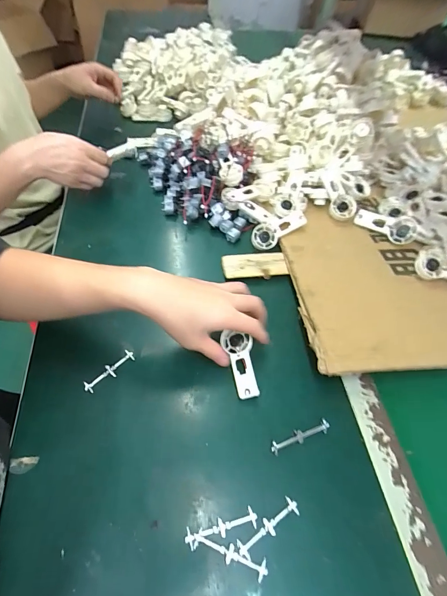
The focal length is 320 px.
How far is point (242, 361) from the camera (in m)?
0.391
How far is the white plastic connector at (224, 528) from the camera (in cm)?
31.3
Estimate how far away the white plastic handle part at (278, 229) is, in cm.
52.0
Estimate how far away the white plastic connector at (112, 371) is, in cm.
40.7
